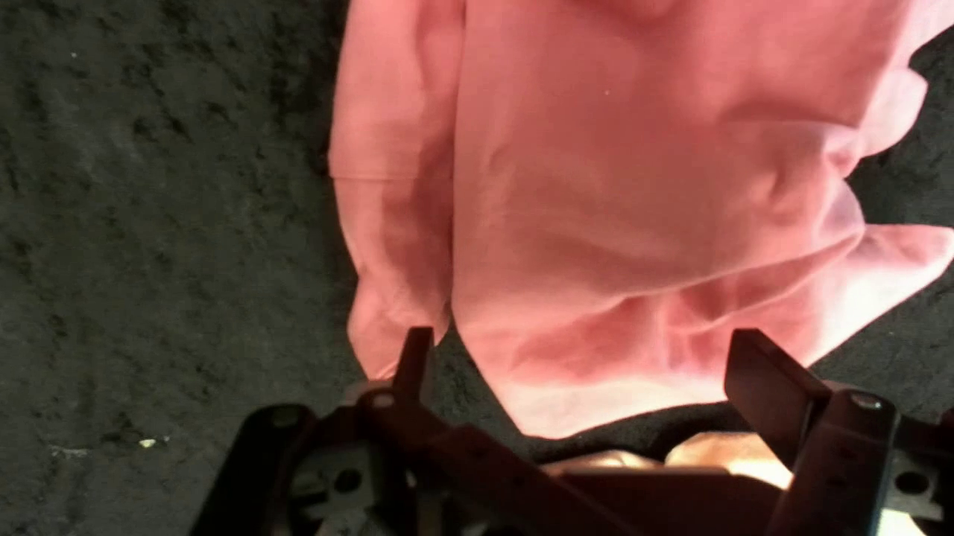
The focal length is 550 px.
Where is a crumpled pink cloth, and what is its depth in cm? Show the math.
Location: (611, 208)
Edges: (339, 219), (864, 219)
Span in the image = 864 − 339 = 525 px
Physical span ≈ 15.4 cm
Depth = focal length × physical span / span in the image = 550 × 15.4 / 525 = 16.1 cm
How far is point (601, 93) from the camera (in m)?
0.165
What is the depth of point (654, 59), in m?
0.166
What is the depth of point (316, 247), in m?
0.211
